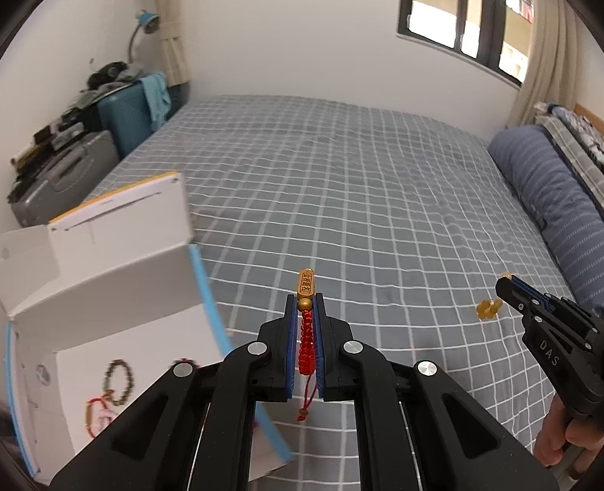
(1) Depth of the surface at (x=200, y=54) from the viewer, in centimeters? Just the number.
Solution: 78.6
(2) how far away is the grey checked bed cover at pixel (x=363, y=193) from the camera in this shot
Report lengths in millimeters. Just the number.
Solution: 549
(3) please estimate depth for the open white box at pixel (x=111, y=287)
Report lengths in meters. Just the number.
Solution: 0.208
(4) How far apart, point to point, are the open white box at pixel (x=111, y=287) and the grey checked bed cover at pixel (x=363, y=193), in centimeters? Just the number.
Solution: 53.1
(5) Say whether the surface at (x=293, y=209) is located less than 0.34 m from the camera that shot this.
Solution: No
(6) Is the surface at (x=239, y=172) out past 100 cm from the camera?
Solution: No
